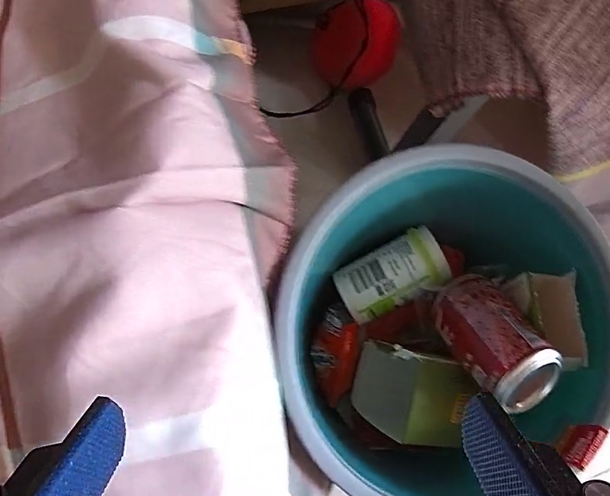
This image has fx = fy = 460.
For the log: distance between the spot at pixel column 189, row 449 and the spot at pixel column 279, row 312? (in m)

I get 0.096 m.

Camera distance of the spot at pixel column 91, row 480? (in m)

Depth: 0.086 m.

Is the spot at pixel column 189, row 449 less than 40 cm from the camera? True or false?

True

